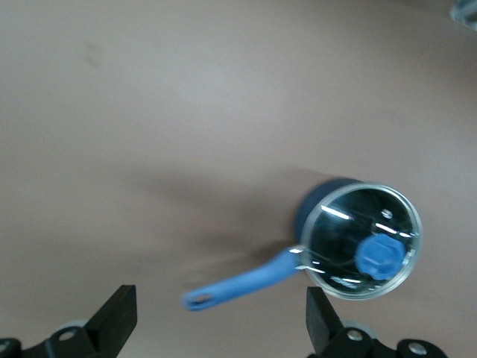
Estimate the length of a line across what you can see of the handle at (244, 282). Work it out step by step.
True size ≈ 16.4 cm
Endpoints: (186, 308), (296, 259)
Apparent size = √((296 - 186)² + (308 - 259)²) = 120 px
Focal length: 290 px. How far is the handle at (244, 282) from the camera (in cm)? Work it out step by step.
Depth = focal length × true size / apparent size = 290 × 16.4 / 120 = 39.6 cm
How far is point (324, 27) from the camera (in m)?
0.431
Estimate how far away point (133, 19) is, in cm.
40.8
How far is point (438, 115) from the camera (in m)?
0.470
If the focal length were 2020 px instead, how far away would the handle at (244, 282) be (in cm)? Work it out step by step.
Depth = focal length × true size / apparent size = 2020 × 16.4 / 120 = 276.1 cm
